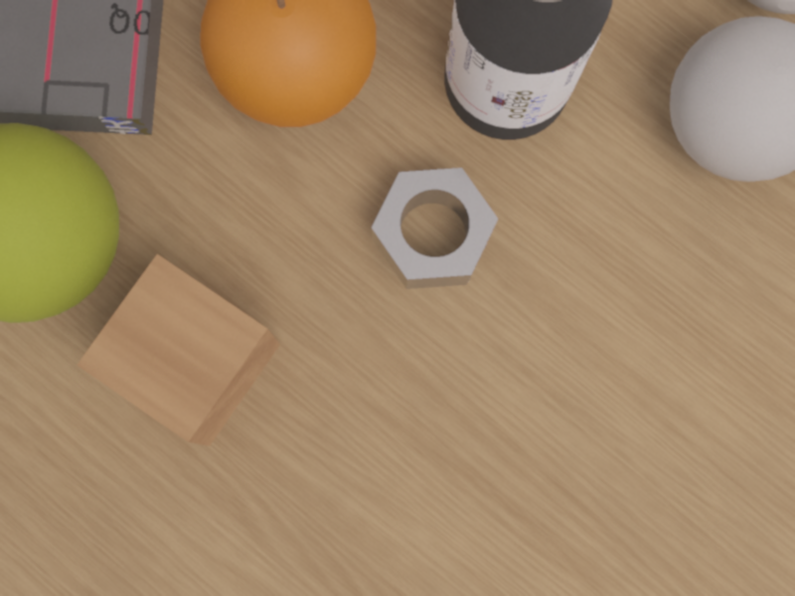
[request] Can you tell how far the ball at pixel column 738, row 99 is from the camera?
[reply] The ball at pixel column 738, row 99 sits about 14.4 inches away.
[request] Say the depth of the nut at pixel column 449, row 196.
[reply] About 15.6 inches.
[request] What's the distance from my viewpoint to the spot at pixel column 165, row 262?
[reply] Somewhere near 14.3 inches.
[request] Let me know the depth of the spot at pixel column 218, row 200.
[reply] The spot at pixel column 218, row 200 sits about 16.2 inches away.
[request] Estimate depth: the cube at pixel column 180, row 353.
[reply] Around 14.1 inches.
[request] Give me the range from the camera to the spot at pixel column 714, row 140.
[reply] Roughly 14.8 inches from the viewpoint.
